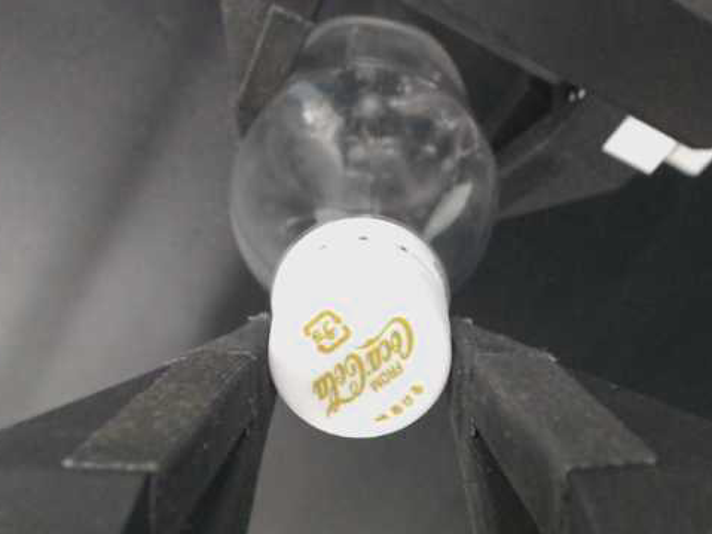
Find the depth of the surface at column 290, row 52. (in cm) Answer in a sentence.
Along the camera's viewing axis, the surface at column 290, row 52 is 23.7 centimeters out.

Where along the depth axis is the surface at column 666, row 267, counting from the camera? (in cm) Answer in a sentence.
The surface at column 666, row 267 lies at roughly 35.4 centimeters from the camera.

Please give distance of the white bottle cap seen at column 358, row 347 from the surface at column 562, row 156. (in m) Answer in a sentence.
In the real scene, the white bottle cap seen at column 358, row 347 and the surface at column 562, row 156 are separated by 0.115 meters, point to point.

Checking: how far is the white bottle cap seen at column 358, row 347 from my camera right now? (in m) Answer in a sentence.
From the viewpoint of this photo, the white bottle cap seen at column 358, row 347 is 0.149 meters away.

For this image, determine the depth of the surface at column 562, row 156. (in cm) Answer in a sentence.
The camera is separated from the surface at column 562, row 156 by 24.4 centimeters.

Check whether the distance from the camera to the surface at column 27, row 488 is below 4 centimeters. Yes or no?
No

